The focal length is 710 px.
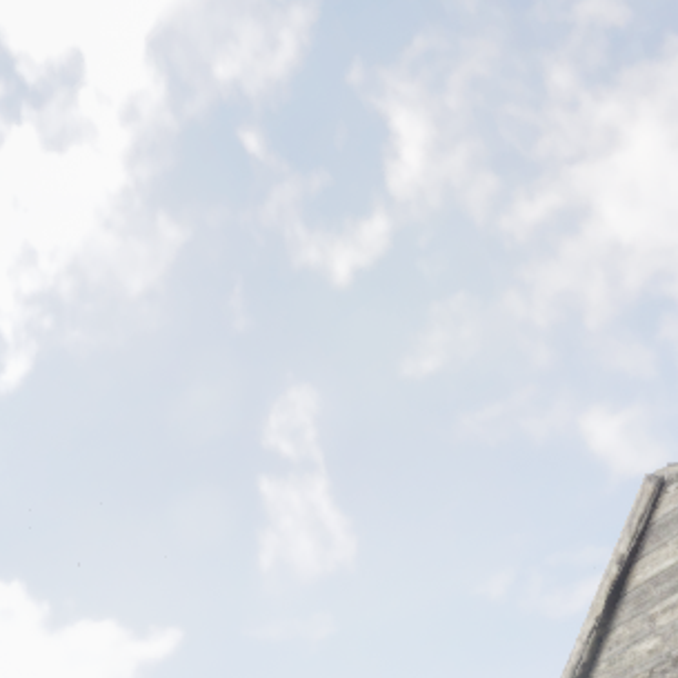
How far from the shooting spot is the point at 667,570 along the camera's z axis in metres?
11.0

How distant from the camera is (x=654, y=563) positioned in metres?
11.2

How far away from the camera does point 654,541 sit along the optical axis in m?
11.3

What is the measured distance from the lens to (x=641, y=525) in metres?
11.5

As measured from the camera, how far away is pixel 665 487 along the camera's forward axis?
11.4 meters

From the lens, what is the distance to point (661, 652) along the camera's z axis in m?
10.6

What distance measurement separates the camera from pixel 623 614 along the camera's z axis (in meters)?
11.3

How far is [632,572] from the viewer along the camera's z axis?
11.4m

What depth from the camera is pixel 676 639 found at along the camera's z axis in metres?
10.5
